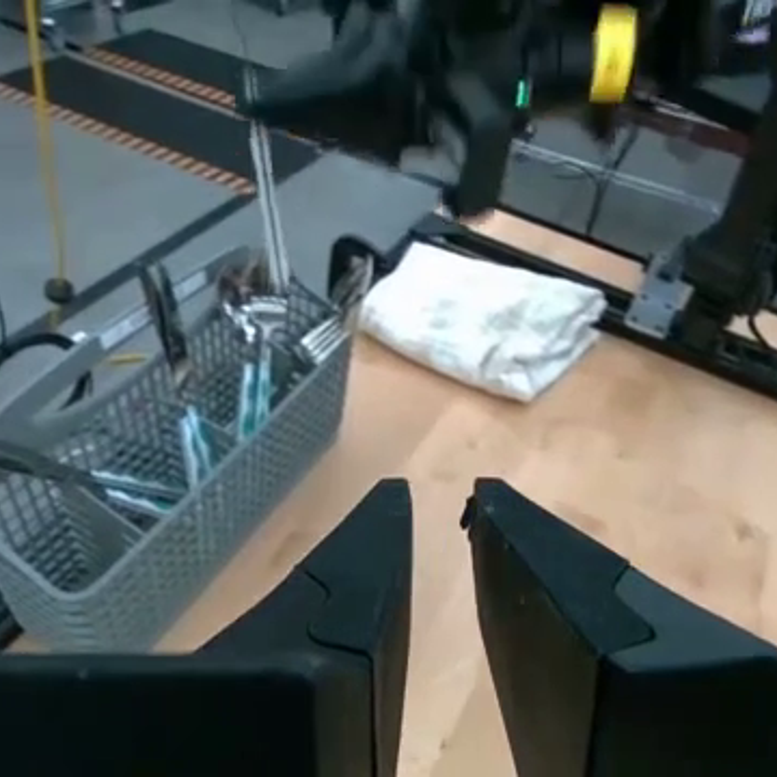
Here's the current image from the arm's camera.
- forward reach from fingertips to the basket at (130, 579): 0.270 m
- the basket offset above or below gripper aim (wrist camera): down by 0.199 m
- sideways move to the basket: left by 0.165 m
